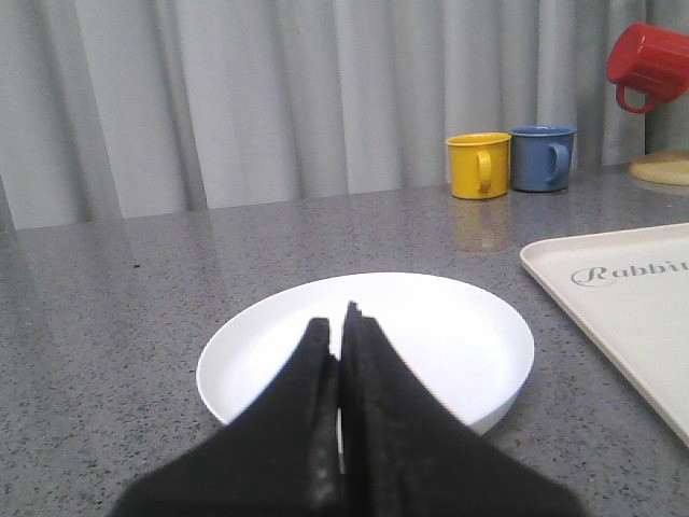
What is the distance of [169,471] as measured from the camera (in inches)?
2.39

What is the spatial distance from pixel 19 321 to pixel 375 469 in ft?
1.488

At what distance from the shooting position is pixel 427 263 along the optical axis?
454 millimetres

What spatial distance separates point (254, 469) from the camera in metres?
0.062

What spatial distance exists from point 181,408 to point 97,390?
64mm

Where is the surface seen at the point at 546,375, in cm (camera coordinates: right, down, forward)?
(10.6, 7.4, 28.0)

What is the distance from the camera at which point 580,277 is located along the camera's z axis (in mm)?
383

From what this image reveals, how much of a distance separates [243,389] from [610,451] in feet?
0.595

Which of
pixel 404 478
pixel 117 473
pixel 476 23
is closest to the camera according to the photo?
pixel 404 478

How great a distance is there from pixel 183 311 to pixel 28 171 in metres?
0.436

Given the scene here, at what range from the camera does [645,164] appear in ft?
2.111

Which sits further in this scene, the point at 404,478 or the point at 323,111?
the point at 323,111

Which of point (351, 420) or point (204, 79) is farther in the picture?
point (204, 79)

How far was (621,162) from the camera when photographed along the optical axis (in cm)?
72.0

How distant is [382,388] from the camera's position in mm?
86

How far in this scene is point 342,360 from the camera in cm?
12.3

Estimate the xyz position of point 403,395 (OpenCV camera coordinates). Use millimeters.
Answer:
(9, 25, 83)

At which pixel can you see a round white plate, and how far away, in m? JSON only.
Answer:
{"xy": [452, 345], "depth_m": 0.318}
